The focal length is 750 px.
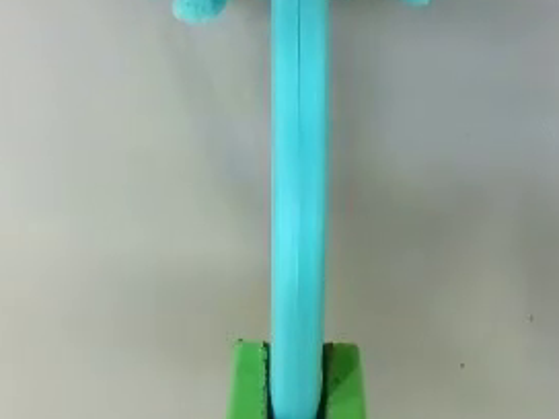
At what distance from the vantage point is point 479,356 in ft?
0.695

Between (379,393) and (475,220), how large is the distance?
0.200ft

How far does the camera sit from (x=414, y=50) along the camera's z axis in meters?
0.197

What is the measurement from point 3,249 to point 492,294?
162 mm

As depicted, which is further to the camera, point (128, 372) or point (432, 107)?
point (128, 372)

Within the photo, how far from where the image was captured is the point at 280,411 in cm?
12.6

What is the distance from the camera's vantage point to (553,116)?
0.627 feet

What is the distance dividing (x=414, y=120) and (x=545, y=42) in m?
0.042

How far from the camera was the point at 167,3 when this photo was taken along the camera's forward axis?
21.2cm

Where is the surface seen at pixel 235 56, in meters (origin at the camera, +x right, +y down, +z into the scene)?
(-0.012, -0.044, 0.211)

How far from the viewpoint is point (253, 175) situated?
218 millimetres

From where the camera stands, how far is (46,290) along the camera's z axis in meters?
0.248

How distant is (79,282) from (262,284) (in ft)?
0.209

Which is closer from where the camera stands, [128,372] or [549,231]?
[549,231]

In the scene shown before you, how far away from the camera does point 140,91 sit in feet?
0.725

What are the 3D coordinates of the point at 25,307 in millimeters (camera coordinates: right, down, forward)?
(-88, 35, 252)

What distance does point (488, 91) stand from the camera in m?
0.194

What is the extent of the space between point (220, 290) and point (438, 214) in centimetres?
7.0

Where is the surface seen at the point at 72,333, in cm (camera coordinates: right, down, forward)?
(-7.0, 4.3, 24.9)

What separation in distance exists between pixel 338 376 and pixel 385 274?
0.087 m
